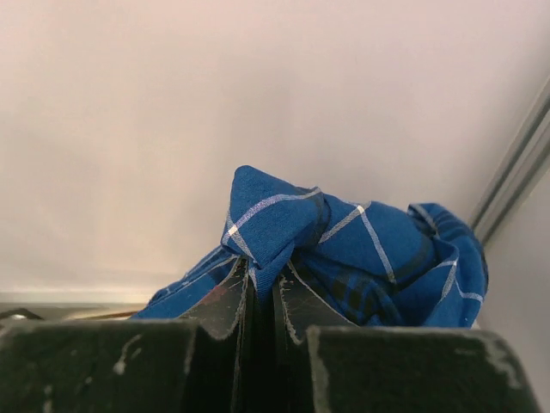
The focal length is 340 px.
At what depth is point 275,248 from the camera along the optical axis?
0.374ft

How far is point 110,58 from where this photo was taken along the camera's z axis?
0.31 m

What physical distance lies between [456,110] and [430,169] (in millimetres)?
80

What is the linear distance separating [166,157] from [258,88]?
5.74 inches

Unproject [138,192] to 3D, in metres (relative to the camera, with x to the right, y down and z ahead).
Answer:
(-0.180, -0.023, 0.445)

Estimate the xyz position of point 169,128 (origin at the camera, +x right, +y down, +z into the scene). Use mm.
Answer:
(-114, -88, 365)

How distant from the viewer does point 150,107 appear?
0.34m

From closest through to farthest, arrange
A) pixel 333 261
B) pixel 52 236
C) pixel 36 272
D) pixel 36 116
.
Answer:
pixel 333 261, pixel 36 116, pixel 52 236, pixel 36 272

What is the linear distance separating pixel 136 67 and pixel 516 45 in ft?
1.10

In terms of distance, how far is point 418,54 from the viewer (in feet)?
0.96

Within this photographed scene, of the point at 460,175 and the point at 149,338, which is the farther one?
the point at 460,175

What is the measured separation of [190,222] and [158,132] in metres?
0.16

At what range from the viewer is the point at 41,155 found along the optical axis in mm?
402

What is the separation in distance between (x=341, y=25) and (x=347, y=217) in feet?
0.68

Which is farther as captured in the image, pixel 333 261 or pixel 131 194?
pixel 131 194

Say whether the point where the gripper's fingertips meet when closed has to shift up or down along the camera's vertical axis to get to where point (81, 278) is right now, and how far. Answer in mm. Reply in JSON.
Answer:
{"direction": "down", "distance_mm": 110}

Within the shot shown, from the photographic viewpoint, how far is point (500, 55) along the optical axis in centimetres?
29.0

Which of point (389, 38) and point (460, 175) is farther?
point (460, 175)

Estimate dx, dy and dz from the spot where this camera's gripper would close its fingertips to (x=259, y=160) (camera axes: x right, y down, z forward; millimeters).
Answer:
(-15, -77, 245)

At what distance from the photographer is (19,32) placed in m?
0.29

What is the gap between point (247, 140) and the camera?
374 millimetres

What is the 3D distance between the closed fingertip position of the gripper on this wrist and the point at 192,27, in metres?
0.23

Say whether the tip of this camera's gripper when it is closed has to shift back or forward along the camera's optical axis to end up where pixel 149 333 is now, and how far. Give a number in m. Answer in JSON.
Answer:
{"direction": "back", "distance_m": 0.116}

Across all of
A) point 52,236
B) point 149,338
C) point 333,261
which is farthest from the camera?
point 52,236

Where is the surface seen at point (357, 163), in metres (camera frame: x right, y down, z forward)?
(0.096, -0.053, 0.393)

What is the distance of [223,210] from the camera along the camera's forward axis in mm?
468

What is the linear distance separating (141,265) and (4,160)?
256 millimetres
